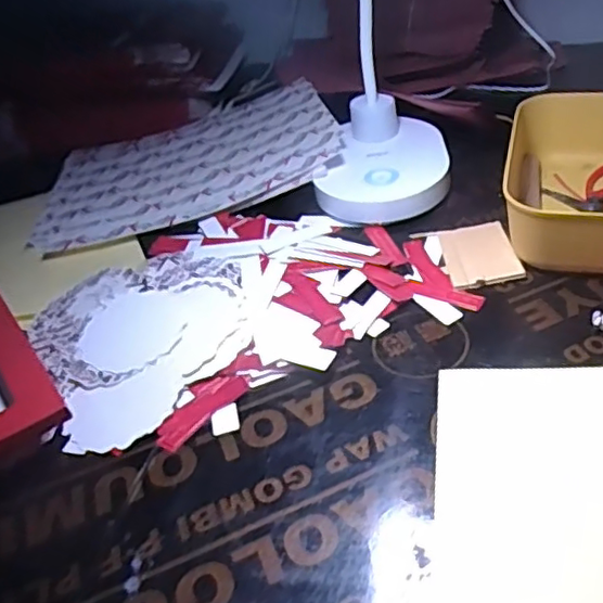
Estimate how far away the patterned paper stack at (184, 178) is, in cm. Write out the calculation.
Edges: (31, 232), (342, 133)
Real span ~ 31.3 cm
Span in pixels = sqrt((342 - 31)**2 + (232 - 133)**2) = 326 px
Focal length ~ 670 px
Distance = focal length * real span / span in pixels = 670 * 31.3 / 326 = 64.3 cm
